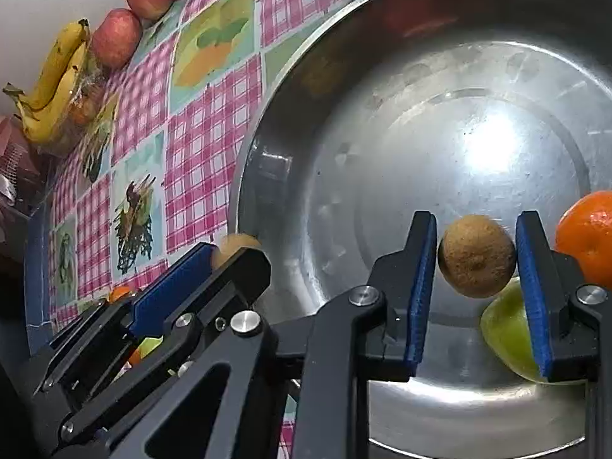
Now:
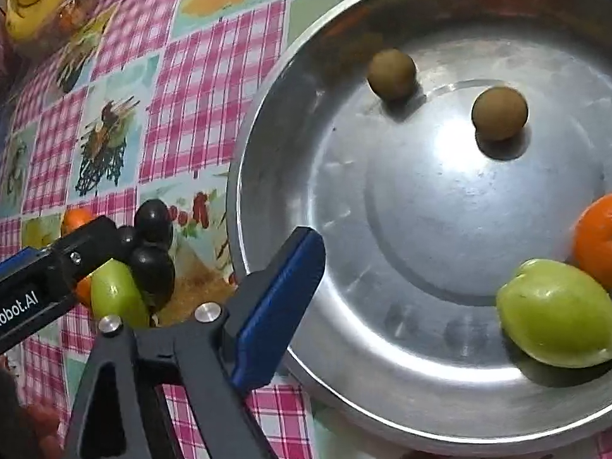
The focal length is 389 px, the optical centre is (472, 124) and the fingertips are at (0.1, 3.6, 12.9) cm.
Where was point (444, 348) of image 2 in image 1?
[446, 371]
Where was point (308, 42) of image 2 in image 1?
[275, 94]
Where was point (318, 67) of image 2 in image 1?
[292, 116]
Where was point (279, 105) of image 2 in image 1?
[262, 160]
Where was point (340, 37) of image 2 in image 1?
[305, 82]
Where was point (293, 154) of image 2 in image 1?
[284, 204]
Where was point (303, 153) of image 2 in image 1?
[294, 201]
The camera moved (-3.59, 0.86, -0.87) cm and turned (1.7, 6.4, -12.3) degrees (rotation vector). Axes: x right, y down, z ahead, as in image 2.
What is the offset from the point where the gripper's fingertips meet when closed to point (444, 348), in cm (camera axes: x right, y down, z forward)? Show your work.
Same point in image 1: (446, 371)
Lens distortion: too large to triangulate
Depth by eye ≈ 14.4 cm
Right of the camera ≈ -1.2 cm
Down from the camera ≈ 9.4 cm
Offset = (right, down, depth) - fingertips = (-1.2, 9.4, 14.4) - (0.1, 3.6, 12.9) = (-1.3, 5.8, 1.5) cm
If I closed now, would that point be between the fingertips? no
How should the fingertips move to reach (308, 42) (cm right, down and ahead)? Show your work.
Same point in image 1: (275, 94)
Lens distortion: too large to triangulate
Depth by eye ≈ 18.3 cm
Right of the camera ≈ -8.4 cm
Down from the camera ≈ -4.2 cm
Offset = (right, down, depth) - fingertips = (-8.4, -4.2, 18.3) - (0.1, 3.6, 12.9) = (-8.5, -7.8, 5.4) cm
If I closed now, would that point be between the fingertips? no
